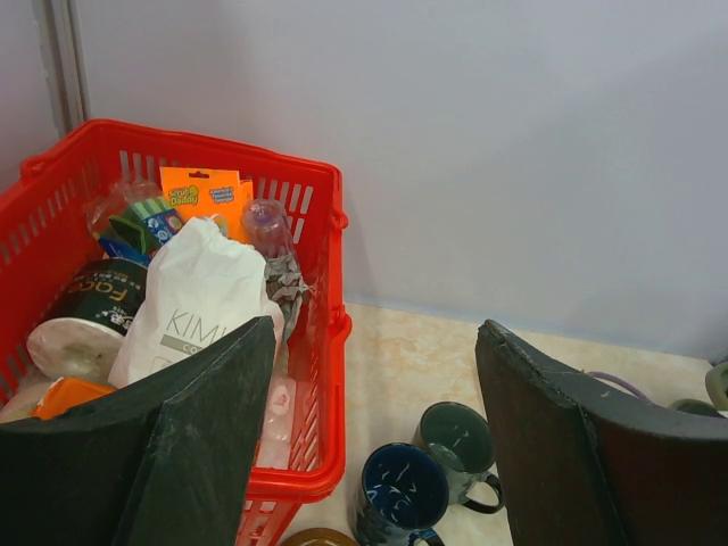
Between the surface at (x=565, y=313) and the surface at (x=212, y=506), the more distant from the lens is the surface at (x=565, y=313).
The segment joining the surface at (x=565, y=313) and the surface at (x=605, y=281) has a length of 9 centimetres.
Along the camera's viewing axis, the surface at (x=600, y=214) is 69 centimetres out.
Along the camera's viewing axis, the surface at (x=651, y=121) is 60 centimetres out.
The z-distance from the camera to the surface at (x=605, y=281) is 77 centimetres.
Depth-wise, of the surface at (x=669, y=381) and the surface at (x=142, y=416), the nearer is the surface at (x=142, y=416).
